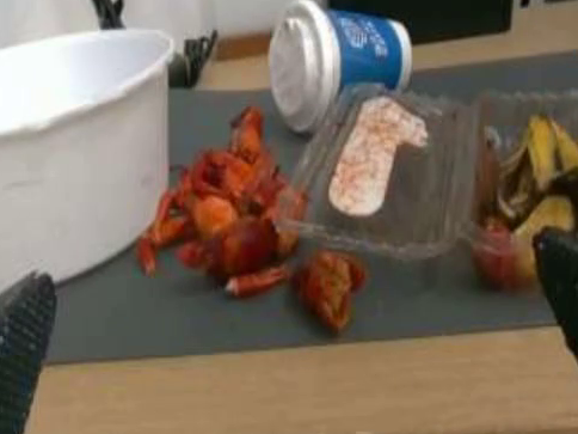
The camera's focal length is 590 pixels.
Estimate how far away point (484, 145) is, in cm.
39.7
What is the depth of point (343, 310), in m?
0.299
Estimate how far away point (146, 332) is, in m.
0.326
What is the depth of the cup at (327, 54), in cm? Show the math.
True size ≈ 12.7 cm
Edges: (270, 83), (396, 21)
Size in the image = √((396 - 270)² + (83 - 21)²) = 140 px
Distance from the camera = focal length · true size / size in the image = 590 · 12.7 / 140 = 53.5 cm
